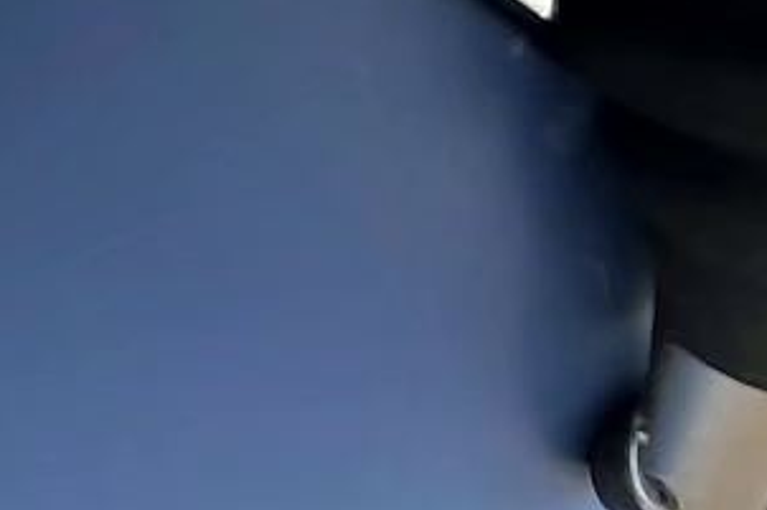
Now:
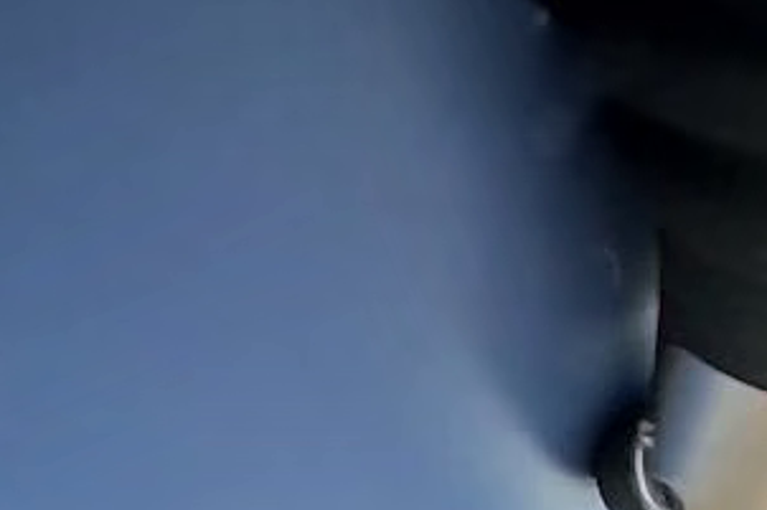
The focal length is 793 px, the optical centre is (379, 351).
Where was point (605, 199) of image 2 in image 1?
on the gripper
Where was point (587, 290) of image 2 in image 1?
on the gripper
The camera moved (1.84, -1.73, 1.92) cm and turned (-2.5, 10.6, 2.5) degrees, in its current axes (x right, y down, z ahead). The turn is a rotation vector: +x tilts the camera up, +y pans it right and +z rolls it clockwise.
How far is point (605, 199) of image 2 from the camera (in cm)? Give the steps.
Same point in image 1: it moves with the camera, so can't triangulate
Depth ≈ 8.8 cm
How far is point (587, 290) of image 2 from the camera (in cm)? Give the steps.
Same point in image 1: it moves with the camera, so can't triangulate
Depth ≈ 9.6 cm
